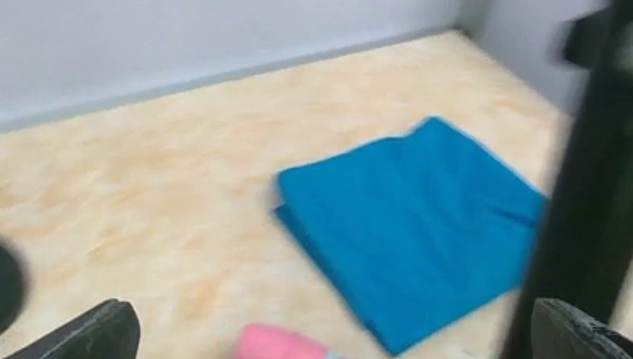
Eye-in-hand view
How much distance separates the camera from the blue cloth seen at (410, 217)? The blue cloth seen at (410, 217) sits about 63.5cm away.
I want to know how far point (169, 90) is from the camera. The camera is 76.1cm from point (169, 90).
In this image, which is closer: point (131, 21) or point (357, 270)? Point (357, 270) is closer to the camera.
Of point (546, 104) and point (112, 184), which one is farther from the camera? Looks like point (546, 104).
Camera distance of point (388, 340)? Its depth is about 53.7cm.
